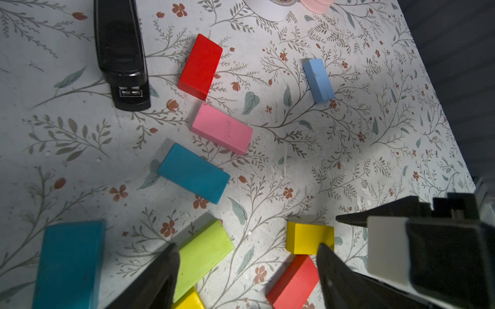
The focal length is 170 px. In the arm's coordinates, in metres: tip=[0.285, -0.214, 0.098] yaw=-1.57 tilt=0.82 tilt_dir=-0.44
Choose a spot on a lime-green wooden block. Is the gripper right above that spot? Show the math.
Lime-green wooden block: at (203, 254)
Where the gripper would land: (215, 232)
Offset right in the picture ≈ -0.010 m
Offset up in the picture ≈ -0.016 m
Picture right, in the arm's axes = (cos(yaw), sin(yaw)) = (cos(-1.57), sin(-1.57)) = (0.001, -1.000)
Picture up, in the arm's axes = (-sin(yaw), cos(yaw)) = (1.000, 0.001)
Move = offset right × picture right + offset up × picture up = -0.010 × (0.001, -1.000) + (-0.016) × (1.000, 0.001) = (-0.016, 0.010) m
Target = tip + move = (0.285, -0.214) + (-0.016, 0.010) = (0.269, -0.204) m
Distance to move = √((-0.016)² + 0.010²) = 0.019 m
Lined up (within 0.02 m)? 0.019 < 0.02, so yes
